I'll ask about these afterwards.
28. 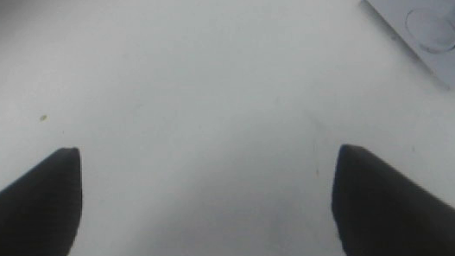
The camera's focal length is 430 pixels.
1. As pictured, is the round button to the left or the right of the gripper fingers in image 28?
right
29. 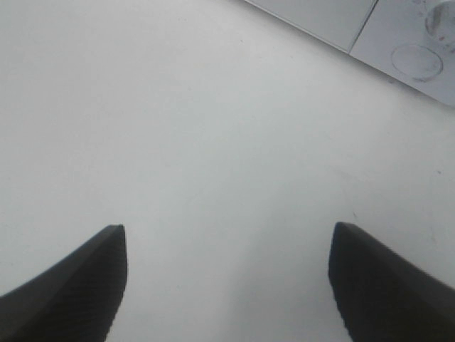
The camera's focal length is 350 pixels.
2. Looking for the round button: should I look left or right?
right
